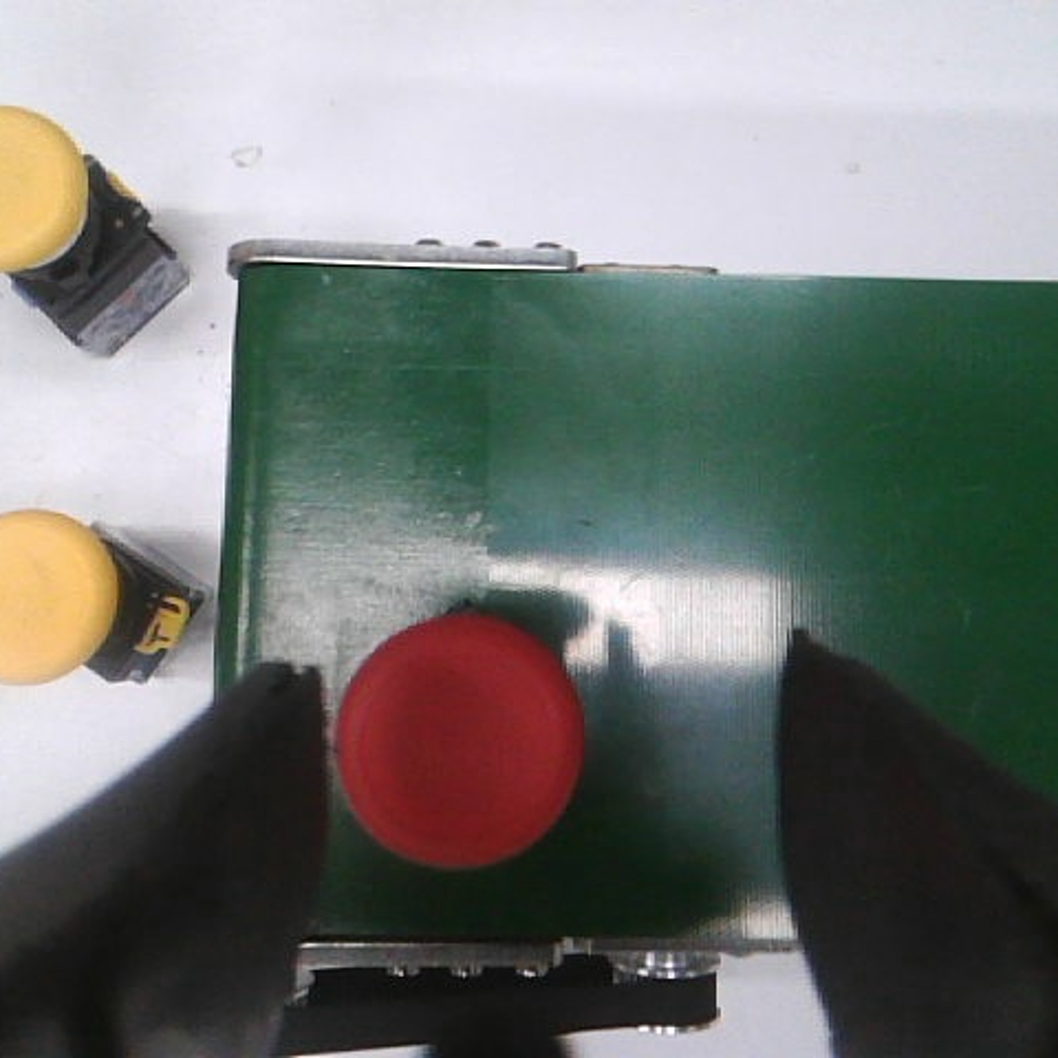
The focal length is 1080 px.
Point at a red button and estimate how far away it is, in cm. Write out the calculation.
Location: (463, 715)
Opposite edges: (460, 613), (460, 867)
Size in pixels = 867 − 613 = 254 px
True size ≈ 4.1 cm
Distance = focal length × true size ÷ size in pixels = 1080 × 4.1 ÷ 254 = 17.4 cm
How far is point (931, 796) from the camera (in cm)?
8.9
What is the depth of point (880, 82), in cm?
33.1
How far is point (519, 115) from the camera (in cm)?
32.8
